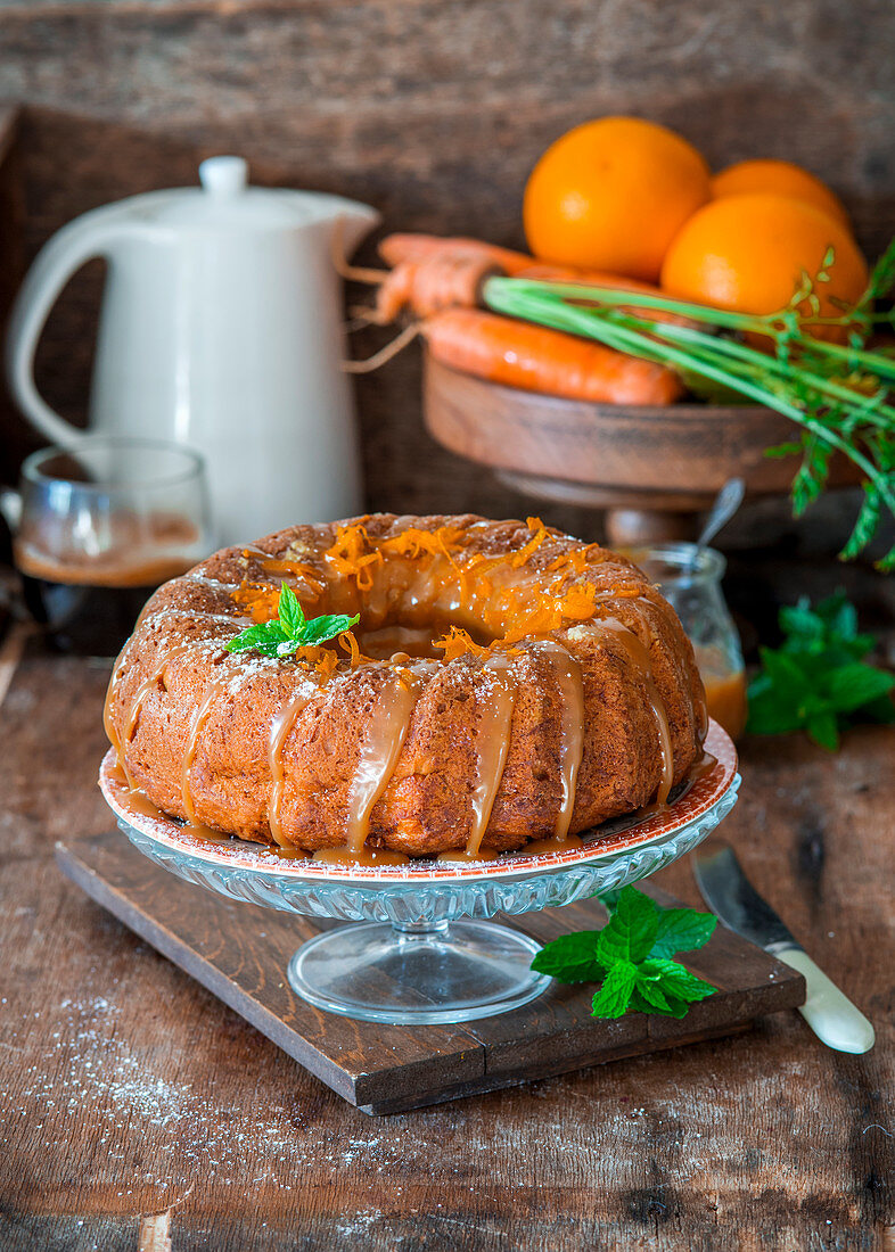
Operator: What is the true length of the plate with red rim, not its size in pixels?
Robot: Approximately 22.3 cm
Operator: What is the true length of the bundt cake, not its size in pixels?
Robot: Approximately 21.9 cm
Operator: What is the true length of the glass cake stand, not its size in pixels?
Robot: Approximately 21.8 cm
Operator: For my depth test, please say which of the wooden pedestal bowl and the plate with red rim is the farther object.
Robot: The wooden pedestal bowl
